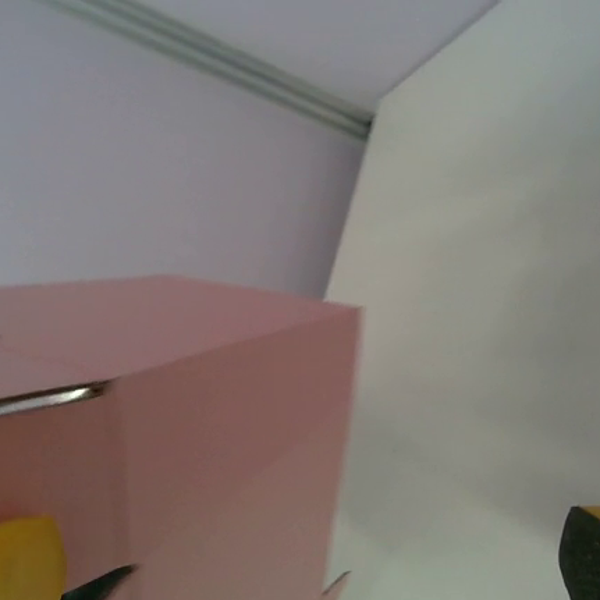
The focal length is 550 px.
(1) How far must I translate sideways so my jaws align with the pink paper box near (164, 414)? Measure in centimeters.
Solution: left: 3.3 cm
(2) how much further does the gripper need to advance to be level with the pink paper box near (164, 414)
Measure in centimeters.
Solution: 3.0 cm
